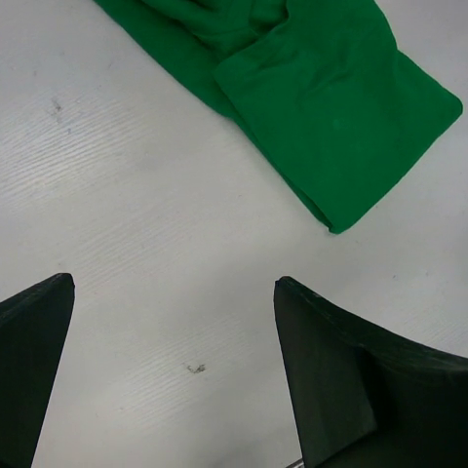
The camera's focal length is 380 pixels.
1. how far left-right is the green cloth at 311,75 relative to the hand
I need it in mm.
right 117 mm
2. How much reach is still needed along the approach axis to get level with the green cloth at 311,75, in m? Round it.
0.25 m
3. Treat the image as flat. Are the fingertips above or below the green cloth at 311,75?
below
